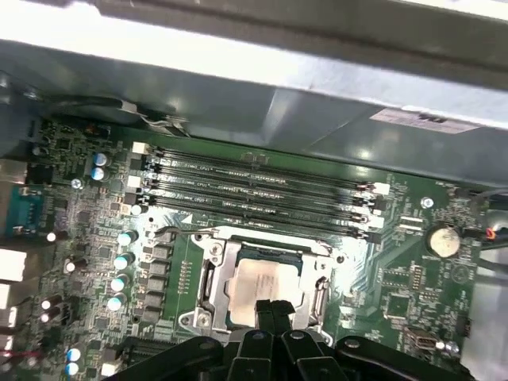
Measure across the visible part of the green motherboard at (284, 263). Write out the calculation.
Actual size ≈ 27.9 cm
Edge pixels: (55, 248), (474, 276)
Size in the image = √((474 - 55)² + (276 - 248)²) = 420 px
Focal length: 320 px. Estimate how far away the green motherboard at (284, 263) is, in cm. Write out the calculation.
Depth = focal length · actual size / size in the image = 320 · 27.9 / 420 = 21.3 cm
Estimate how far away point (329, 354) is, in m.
0.103
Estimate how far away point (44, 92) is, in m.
0.144
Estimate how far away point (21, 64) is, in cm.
11.3
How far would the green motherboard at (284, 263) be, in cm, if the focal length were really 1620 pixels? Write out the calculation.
Depth = focal length · actual size / size in the image = 1620 · 27.9 / 420 = 107.6 cm
